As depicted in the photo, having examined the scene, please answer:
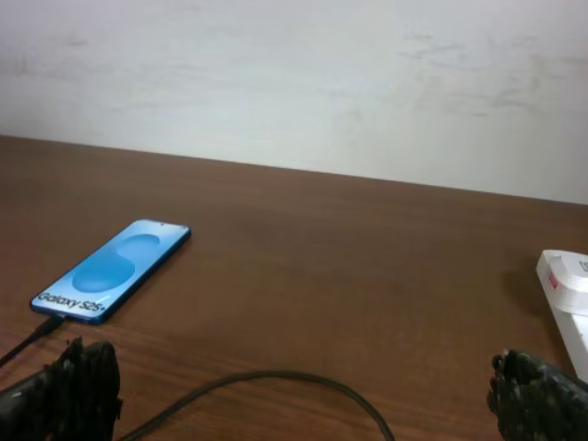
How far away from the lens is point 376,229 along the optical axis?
0.485m

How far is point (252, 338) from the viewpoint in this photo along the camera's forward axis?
1.079ft

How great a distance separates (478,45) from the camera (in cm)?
49.8

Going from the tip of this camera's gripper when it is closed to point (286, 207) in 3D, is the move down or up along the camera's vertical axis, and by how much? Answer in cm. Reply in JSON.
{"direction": "up", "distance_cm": 5.2}

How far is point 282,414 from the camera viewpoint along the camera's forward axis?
269 millimetres

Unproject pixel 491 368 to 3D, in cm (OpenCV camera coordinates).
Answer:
(15.4, 11.5, 30.1)

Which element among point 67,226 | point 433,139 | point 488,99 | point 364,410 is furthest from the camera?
point 433,139

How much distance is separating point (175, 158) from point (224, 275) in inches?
13.74

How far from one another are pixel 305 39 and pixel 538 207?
0.404m

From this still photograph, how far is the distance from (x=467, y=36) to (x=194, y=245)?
42.8 centimetres

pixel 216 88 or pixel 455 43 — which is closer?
pixel 455 43

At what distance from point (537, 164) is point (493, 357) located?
0.355 m

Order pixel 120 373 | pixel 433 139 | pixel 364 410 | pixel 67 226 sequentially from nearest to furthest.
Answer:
1. pixel 364 410
2. pixel 120 373
3. pixel 67 226
4. pixel 433 139

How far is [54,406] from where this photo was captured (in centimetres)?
7.4

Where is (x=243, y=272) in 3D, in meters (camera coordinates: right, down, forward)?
(-0.051, 0.053, 0.408)

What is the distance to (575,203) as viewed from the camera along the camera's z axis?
554 mm

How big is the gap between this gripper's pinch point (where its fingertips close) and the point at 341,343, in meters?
0.241

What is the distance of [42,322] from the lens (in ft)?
1.133

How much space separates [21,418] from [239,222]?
0.432 meters

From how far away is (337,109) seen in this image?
0.588 metres

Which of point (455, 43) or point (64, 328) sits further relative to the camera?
point (455, 43)

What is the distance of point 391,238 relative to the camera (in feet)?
1.535

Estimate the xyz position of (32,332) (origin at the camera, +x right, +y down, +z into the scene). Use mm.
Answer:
(-215, 92, 335)

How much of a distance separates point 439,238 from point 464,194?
0.148 m

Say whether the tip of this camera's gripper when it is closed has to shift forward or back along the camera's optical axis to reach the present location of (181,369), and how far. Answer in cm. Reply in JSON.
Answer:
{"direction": "forward", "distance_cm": 20.7}

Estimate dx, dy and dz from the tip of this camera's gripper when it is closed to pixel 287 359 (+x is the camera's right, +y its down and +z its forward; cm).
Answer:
(-0.9, 7.4, 21.6)

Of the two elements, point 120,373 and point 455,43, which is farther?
point 455,43
